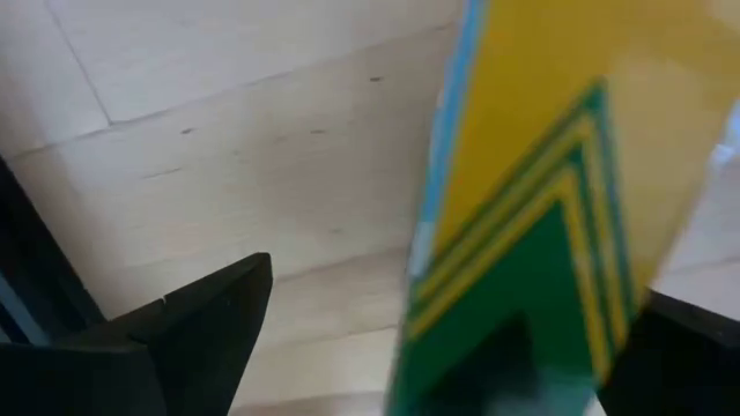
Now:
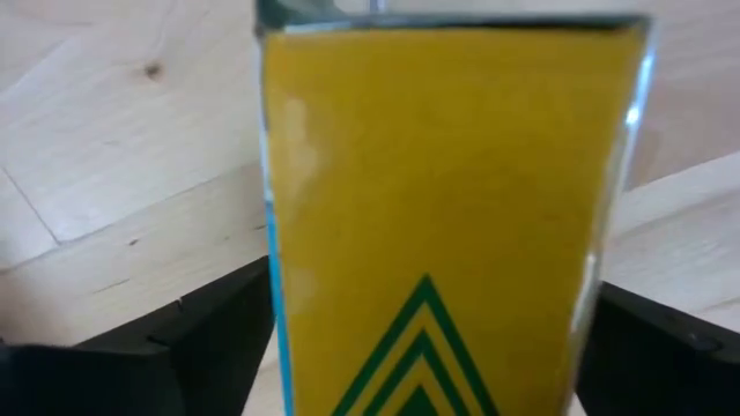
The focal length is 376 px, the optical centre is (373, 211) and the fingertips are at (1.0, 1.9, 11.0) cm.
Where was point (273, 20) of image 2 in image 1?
out of view
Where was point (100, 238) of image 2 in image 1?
[154, 123]
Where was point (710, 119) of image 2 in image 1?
out of view
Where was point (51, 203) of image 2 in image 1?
[111, 80]
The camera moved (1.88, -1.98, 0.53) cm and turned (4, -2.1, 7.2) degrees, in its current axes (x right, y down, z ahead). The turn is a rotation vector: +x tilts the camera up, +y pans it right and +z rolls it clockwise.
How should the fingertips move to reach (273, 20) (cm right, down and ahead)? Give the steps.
In image 1: out of view, so can't triangulate
Depth ≈ 9.6 cm
Right of the camera = (x − centre x) × depth ÷ focal length = (273 − 373) × 9.6 ÷ 376 = -2.6 cm
Down from the camera = (y − centre y) × depth ÷ focal length = (20 − 211) × 9.6 ÷ 376 = -4.9 cm
From the fingertips = (right, down, depth) − fingertips = (-2.6, -4.9, 9.6) − (1.0, 1.9, 11.0) = (-3.6, -6.8, -1.4) cm
Between the fingers? no
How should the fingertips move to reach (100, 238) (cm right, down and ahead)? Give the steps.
In image 1: (154, 123)
Lens distortion: small
Without the rotation = (154, 123) rotated by (-4, 2.1, -7.2) degrees = (167, 178)
Disparity in x = 167 − 100 = 67 px
Pixels from centre = 167 − 373 = -206 px
Depth = (focal length × move right − pixels from centre × move ahead) ÷ disparity = (376 × 1.88 − (-206) × 0.53) ÷ 67 = (706.88 − (-109.18)) ÷ 67 = 816.06 ÷ 67 = 12.2 cm
Right of the camera = (x − centre x) × depth ÷ focal length = (100 − 373) × 12.2 ÷ 376 = -8.9 cm
Down from the camera = (y − centre y) × depth ÷ focal length = (238 − 211) × 12.2 ÷ 376 = 0.9 cm
From the fingertips = (right, down, depth) − fingertips = (-8.9, 0.9, 12.2) − (1.0, 1.9, 11.0) = (-9.9, -1.0, 1.2) cm
Between the fingers? no
